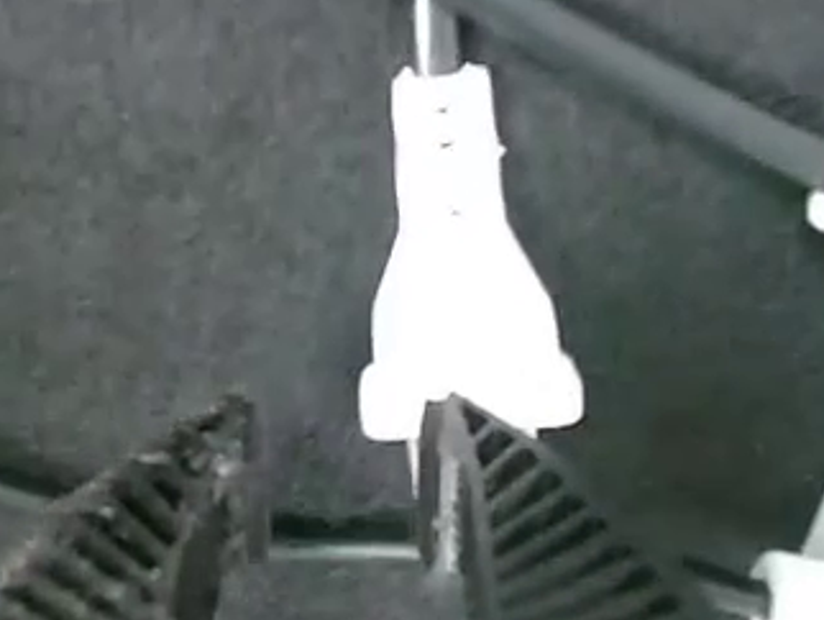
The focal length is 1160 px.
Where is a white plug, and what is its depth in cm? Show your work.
Pixel: (464, 321)
Edges: (445, 75), (472, 401)
Span in the image = sqrt((472 - 445)^2 + (401 - 75)^2) = 327 px
Real span: about 3.6 cm
Distance = focal length * real span / span in the image = 1160 * 3.6 / 327 = 12.8 cm
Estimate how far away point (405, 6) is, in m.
0.114
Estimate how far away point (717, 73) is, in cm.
11.6
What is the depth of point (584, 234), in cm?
12.3
